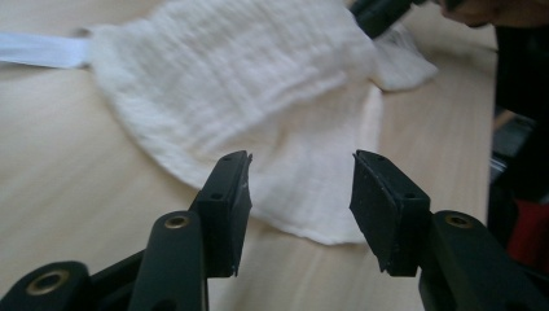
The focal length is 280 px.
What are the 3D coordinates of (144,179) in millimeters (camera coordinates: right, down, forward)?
(-72, 14, 155)

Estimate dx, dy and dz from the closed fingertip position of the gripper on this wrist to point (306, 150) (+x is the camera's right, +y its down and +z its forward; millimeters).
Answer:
(11, -9, 75)

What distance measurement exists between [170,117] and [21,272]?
107mm

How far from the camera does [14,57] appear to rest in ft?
0.64

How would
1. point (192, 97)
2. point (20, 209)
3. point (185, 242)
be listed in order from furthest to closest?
point (192, 97) → point (20, 209) → point (185, 242)

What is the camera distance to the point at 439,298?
63mm

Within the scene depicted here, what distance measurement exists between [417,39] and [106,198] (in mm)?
343

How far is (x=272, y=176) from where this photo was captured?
17.0 centimetres

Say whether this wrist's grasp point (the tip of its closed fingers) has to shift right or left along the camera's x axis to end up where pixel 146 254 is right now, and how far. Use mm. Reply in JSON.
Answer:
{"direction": "left", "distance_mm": 38}

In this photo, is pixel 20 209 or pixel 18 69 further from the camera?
pixel 18 69

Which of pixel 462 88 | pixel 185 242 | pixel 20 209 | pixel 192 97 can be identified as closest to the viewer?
pixel 185 242

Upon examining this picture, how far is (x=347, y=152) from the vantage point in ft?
0.63

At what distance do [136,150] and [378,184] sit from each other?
141mm

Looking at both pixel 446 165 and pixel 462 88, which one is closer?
pixel 446 165

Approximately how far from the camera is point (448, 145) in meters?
0.21

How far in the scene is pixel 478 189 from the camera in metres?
0.19

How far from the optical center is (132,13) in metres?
0.25

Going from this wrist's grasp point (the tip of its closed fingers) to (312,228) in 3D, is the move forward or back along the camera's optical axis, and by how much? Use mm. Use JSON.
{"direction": "forward", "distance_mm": 41}

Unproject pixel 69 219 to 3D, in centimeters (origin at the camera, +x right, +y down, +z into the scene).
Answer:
(-10.0, 3.2, 13.6)

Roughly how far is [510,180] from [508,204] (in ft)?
0.73

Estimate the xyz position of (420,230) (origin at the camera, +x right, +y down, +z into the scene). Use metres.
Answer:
(0.037, 0.019, 0.070)

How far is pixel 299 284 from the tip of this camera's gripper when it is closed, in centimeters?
6.0

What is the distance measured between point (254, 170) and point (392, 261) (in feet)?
0.35

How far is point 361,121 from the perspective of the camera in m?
0.21

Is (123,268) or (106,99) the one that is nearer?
(123,268)

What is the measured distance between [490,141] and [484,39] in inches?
8.09

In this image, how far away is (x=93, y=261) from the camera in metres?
0.13
